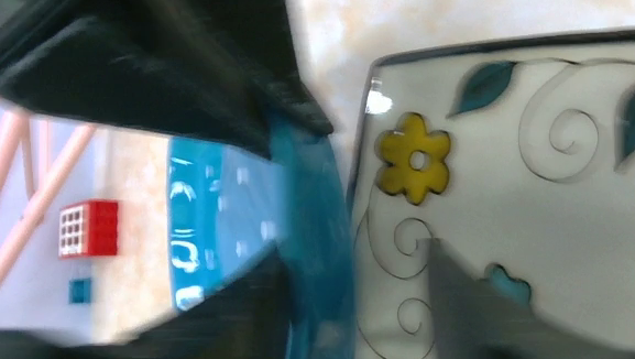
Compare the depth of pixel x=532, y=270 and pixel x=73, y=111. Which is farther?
pixel x=532, y=270

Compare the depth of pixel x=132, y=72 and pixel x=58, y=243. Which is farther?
pixel x=58, y=243

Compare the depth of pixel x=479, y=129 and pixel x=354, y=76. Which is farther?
pixel x=354, y=76

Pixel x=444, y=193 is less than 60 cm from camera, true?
yes

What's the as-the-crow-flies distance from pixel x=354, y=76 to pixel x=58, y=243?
48.9 cm

